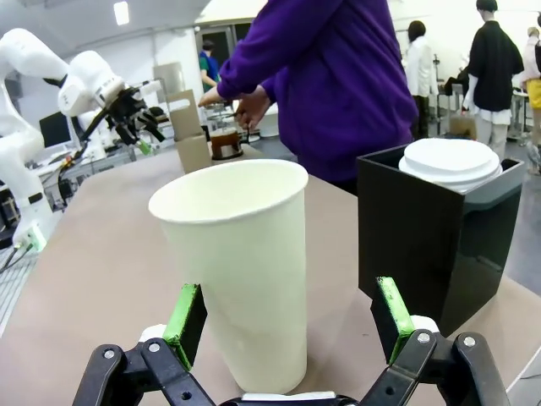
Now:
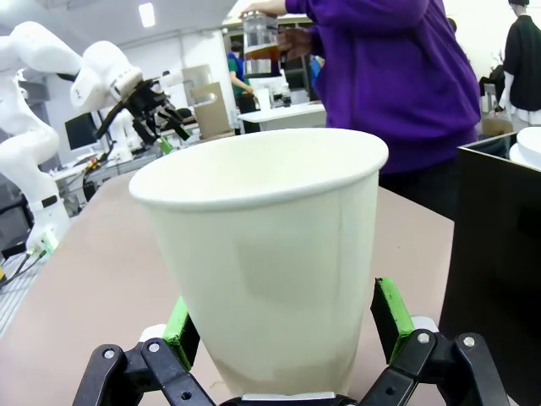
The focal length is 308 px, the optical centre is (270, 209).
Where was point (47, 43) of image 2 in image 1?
[36, 49]
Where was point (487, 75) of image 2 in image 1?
[455, 76]
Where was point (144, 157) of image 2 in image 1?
[116, 155]
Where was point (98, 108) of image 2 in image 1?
[82, 112]
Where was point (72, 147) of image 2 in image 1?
[46, 145]
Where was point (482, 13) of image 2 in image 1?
[453, 15]
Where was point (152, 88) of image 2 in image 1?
[133, 96]
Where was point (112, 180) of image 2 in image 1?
[91, 178]
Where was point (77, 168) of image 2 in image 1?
[52, 166]
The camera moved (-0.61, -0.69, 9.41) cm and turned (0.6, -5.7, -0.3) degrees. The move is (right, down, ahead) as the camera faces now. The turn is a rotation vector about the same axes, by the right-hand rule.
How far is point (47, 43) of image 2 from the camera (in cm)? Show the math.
Same point in image 1: (36, 49)
Lens distortion: too large to triangulate
Depth ≈ 57.3 cm
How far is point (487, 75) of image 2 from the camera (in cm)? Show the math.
Same point in image 1: (455, 76)
Lens distortion: too large to triangulate
Depth ≈ 398.4 cm
